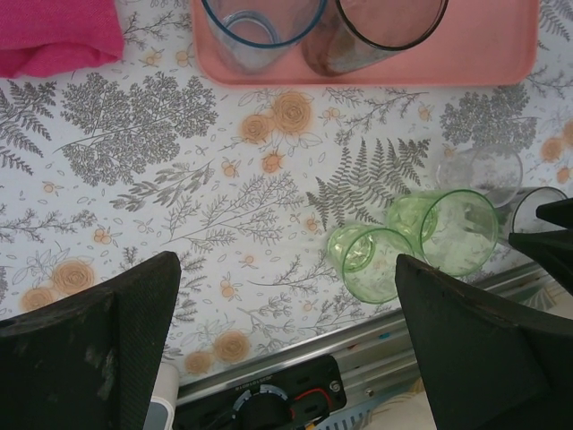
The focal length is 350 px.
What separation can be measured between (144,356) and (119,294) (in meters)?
0.029

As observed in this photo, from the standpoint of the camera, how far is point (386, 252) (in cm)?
39.8

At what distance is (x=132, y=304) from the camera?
4.09 inches

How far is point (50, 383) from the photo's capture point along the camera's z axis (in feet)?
0.227

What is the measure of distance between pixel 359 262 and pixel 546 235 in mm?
180

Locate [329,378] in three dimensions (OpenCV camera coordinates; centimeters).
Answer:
(5.5, 19.2, 41.3)

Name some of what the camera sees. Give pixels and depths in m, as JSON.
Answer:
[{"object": "tablecloth", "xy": [224, 206], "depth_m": 0.372}]

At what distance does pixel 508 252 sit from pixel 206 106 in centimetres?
40.8

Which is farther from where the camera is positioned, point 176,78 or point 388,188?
point 388,188

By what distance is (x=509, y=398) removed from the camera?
72 millimetres

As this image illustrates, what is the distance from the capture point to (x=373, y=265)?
1.320 feet

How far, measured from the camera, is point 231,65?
0.320 m

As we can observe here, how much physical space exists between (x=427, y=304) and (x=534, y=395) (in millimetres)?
49

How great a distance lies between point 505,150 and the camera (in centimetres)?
38.4

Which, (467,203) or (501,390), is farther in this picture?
(467,203)

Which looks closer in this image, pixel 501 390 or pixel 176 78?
pixel 501 390

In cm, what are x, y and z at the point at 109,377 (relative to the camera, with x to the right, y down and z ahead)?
(-4.6, 4.3, 9.2)

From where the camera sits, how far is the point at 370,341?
0.430m
